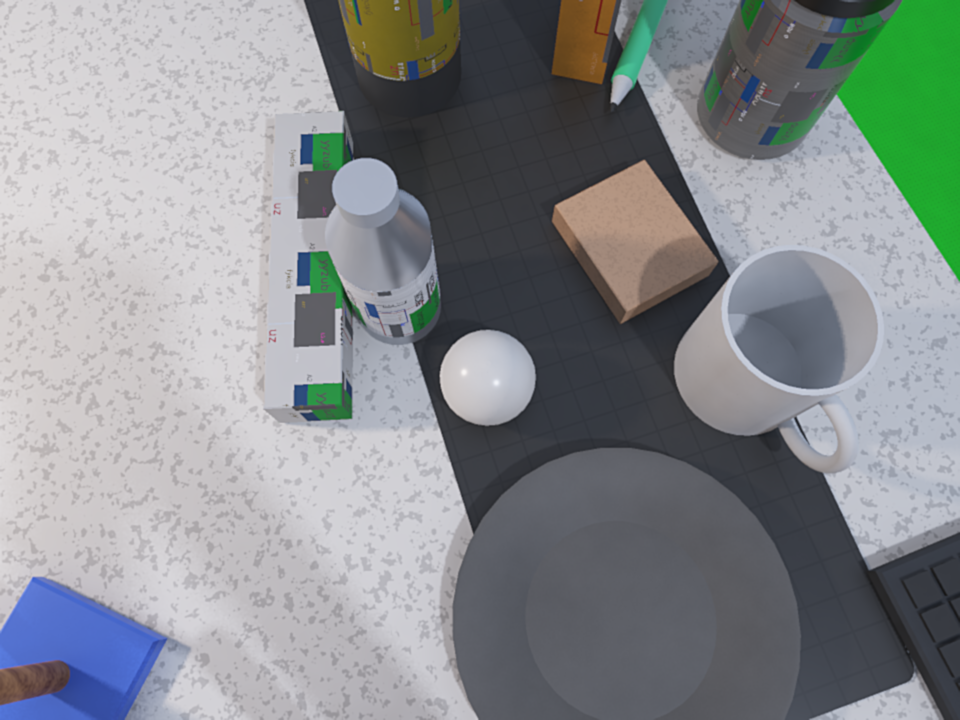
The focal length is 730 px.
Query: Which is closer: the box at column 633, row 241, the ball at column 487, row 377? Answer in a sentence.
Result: Comparing the box at column 633, row 241 and the ball at column 487, row 377, the smaller distance from the camera belongs to the ball.
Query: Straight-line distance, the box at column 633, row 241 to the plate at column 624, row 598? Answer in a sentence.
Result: The vector from the box at column 633, row 241 to the plate at column 624, row 598 has a length of 21.9 centimeters.
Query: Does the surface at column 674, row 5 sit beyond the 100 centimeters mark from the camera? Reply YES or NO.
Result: NO
